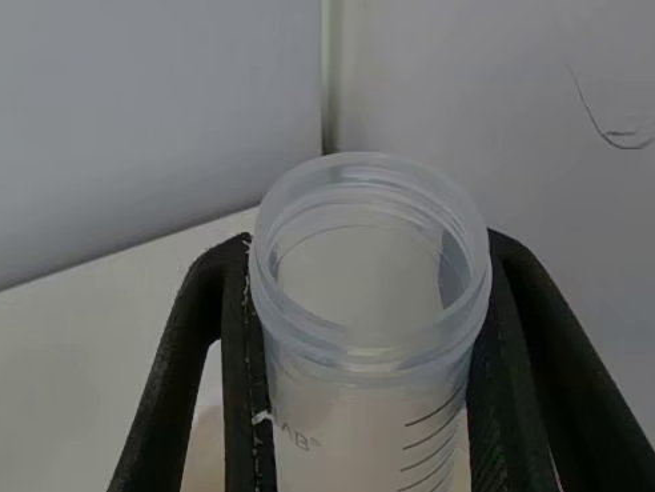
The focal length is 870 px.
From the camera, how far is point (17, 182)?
30.3cm

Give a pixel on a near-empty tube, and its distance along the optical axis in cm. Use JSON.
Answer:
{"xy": [362, 395], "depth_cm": 10.7}

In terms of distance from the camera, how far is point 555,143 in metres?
0.229

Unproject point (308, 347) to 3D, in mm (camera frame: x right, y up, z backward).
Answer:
(-2, -12, -104)

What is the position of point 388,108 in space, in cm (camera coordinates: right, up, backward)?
(2.1, 4.9, -31.8)

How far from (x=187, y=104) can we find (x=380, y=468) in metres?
0.224

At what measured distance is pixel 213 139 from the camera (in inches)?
13.18

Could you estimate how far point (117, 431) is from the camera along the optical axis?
0.877 feet

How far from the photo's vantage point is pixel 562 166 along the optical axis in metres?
0.230

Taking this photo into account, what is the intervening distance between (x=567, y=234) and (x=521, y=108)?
36mm

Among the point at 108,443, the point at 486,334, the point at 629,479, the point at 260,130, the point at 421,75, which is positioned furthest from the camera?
the point at 260,130

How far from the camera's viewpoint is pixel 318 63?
1.102 ft

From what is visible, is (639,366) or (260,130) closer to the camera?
(639,366)

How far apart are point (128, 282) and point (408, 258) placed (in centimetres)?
20.5

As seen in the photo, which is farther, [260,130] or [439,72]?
[260,130]

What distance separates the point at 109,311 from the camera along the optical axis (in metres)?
0.301

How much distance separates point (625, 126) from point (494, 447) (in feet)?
0.428

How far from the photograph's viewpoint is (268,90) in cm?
33.2
